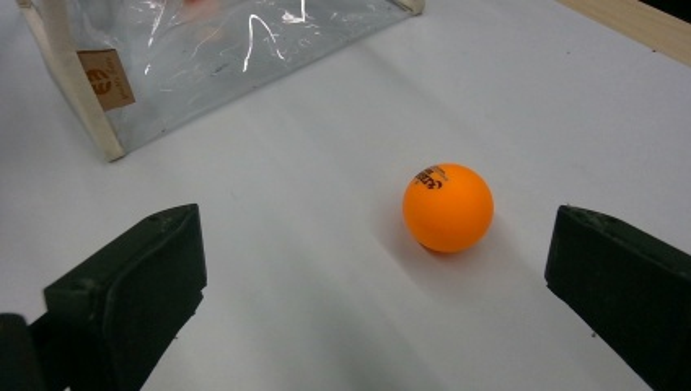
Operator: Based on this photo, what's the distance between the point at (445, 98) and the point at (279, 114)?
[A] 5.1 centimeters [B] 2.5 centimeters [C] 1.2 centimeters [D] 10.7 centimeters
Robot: D
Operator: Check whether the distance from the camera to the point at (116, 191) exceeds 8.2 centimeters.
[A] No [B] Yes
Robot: B
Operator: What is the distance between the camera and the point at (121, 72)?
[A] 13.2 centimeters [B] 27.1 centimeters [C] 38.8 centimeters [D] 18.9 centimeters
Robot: D
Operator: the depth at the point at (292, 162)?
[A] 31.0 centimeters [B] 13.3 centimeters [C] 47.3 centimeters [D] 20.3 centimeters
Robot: D
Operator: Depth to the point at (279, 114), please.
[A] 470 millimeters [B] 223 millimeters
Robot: B
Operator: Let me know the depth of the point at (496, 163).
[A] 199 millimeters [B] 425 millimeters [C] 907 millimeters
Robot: A
